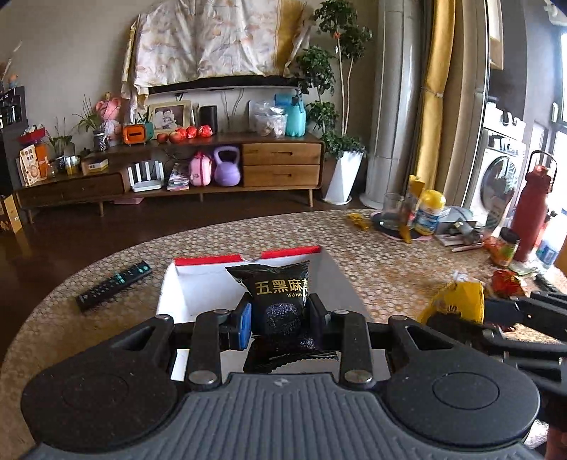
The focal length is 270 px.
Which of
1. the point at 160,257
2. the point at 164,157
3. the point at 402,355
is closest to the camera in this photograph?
the point at 402,355

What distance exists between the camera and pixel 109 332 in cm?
31.8

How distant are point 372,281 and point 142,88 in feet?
5.729

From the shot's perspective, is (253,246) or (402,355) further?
(253,246)

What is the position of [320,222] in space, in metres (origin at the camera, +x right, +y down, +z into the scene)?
(0.094, -0.032, 0.631)

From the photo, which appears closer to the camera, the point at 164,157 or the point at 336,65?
the point at 336,65

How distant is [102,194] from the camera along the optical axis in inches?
59.47

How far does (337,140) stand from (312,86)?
400 millimetres

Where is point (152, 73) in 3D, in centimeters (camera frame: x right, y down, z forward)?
(-85.2, -108.0, 136.3)

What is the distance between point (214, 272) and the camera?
338 mm

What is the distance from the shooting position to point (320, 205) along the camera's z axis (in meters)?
1.765

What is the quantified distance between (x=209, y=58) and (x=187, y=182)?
0.824 metres

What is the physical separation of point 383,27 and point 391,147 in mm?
834

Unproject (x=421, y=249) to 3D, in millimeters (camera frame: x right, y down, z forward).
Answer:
(318, 32, 542)

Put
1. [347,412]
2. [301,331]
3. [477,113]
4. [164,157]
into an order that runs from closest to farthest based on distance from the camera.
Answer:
[347,412], [301,331], [477,113], [164,157]

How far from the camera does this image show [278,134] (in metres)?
1.558

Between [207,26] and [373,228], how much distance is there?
158.3 centimetres

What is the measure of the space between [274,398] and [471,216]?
78.7 cm

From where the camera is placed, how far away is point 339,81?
150.5 centimetres

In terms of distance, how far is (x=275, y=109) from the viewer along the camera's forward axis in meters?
1.500

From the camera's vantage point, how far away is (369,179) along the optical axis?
1775mm

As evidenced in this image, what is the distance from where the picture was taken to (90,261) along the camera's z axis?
118.9 centimetres

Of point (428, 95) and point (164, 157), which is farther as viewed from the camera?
point (164, 157)
